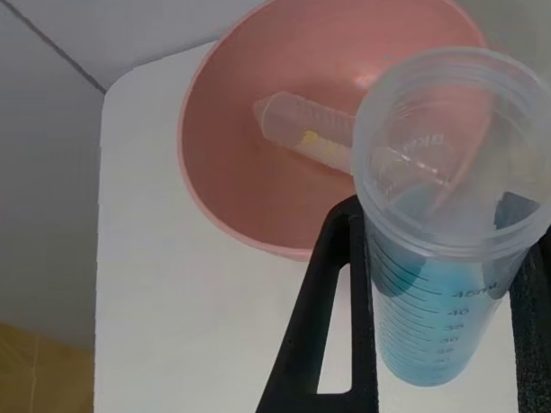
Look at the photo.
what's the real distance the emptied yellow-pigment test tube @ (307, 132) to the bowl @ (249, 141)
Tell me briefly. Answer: roughly 3.6 centimetres
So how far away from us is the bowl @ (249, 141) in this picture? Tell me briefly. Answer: Approximately 32.2 centimetres.
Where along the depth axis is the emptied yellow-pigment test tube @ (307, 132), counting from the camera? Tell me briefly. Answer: Estimated at 30.3 centimetres.
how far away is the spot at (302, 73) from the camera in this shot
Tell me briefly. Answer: 32.8 centimetres, roughly.
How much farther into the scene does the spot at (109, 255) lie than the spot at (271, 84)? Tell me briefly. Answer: Roughly 5.3 centimetres.
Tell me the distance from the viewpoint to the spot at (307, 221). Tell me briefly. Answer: 31.2 centimetres.
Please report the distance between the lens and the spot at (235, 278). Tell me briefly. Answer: 34.0 centimetres.
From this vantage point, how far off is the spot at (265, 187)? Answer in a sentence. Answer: It's about 31.8 centimetres away.
